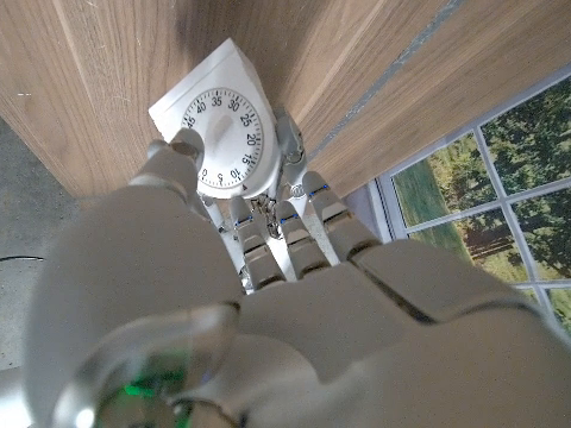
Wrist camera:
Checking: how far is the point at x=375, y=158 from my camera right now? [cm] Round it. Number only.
58
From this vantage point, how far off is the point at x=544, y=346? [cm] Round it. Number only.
6
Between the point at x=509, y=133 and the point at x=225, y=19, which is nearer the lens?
point at x=225, y=19
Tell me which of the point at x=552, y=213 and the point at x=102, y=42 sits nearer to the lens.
point at x=102, y=42
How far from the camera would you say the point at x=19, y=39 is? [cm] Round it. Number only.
20
